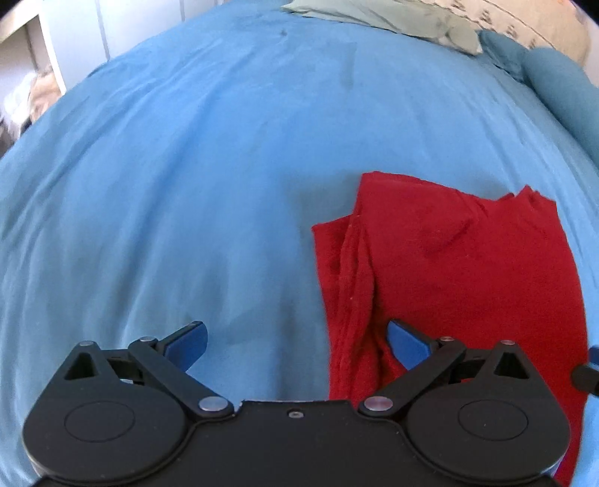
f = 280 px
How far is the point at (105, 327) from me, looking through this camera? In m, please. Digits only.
0.143

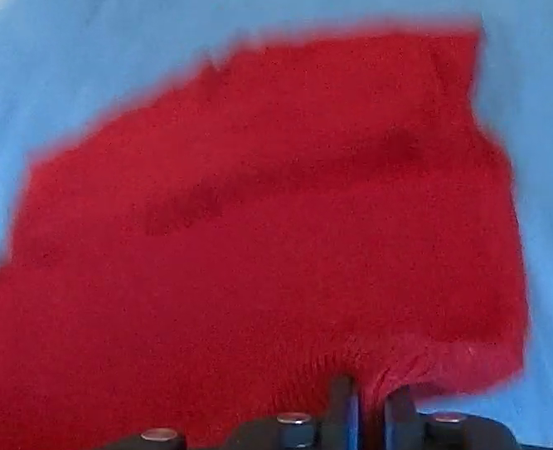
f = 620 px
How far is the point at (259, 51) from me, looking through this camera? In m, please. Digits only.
0.600

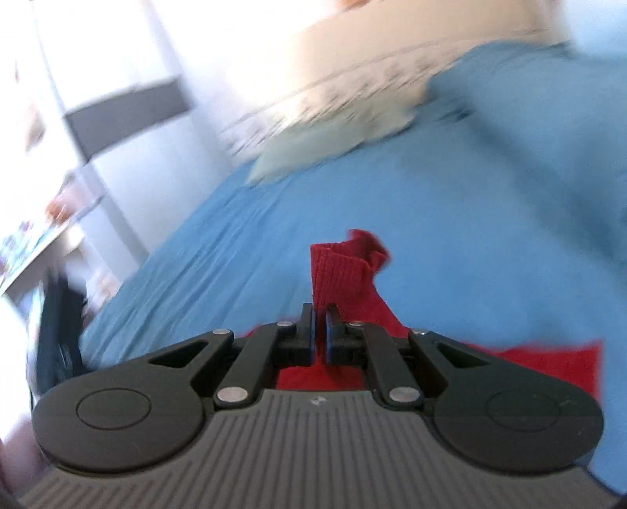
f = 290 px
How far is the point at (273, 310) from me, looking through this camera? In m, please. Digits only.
0.440

